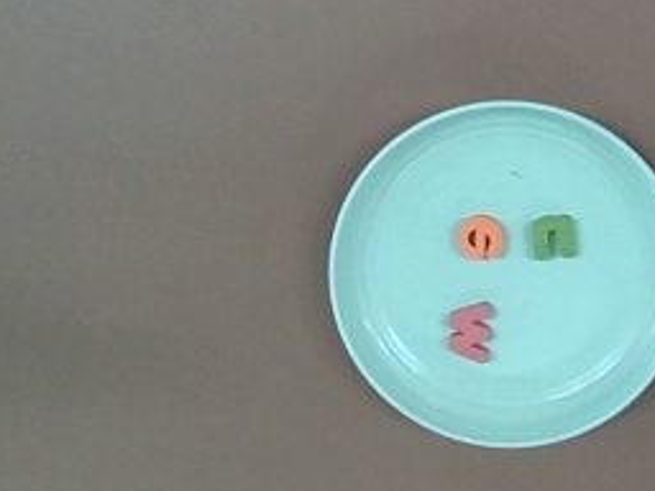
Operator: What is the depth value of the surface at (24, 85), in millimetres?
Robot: Depth: 603 mm.
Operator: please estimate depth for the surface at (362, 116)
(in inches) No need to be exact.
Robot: Somewhere near 22 in.
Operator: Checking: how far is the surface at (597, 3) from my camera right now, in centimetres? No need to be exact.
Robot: 52 cm, roughly.
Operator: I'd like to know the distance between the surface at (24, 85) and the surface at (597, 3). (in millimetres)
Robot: Roughly 328 mm in a straight line.
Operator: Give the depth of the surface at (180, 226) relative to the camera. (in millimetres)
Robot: The camera is 602 mm from the surface at (180, 226).
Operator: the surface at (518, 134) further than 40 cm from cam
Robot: yes
